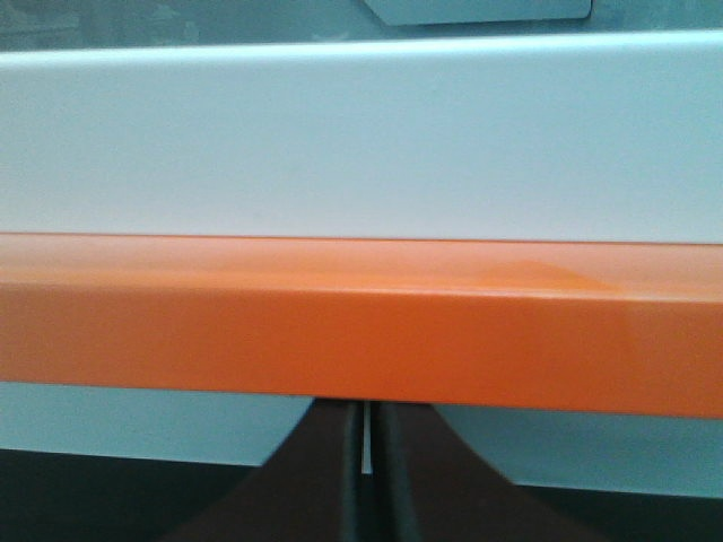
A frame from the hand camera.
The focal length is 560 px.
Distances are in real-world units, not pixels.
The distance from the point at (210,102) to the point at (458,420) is 11.7 centimeters.
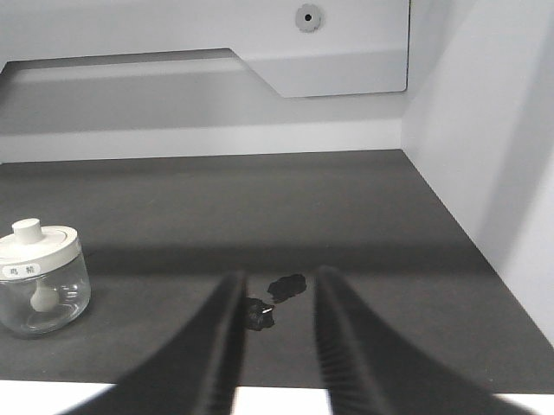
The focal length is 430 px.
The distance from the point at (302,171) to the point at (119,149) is 48.5 centimeters.
